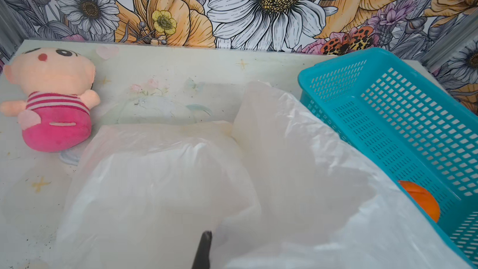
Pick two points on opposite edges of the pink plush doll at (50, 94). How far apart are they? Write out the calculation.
Actual size ≈ 16.3 cm
Edges: (45, 151), (55, 48)
Apparent size = √((55 − 45)² + (151 − 48)²) = 103 px
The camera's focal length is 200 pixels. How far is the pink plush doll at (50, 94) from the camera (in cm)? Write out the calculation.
Distance = focal length × actual size ÷ apparent size = 200 × 16.3 ÷ 103 = 31.7 cm
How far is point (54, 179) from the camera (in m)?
0.305
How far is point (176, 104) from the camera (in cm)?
41.5
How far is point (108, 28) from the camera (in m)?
0.493
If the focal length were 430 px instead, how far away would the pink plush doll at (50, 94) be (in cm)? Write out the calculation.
Distance = focal length × actual size ÷ apparent size = 430 × 16.3 ÷ 103 = 68.0 cm
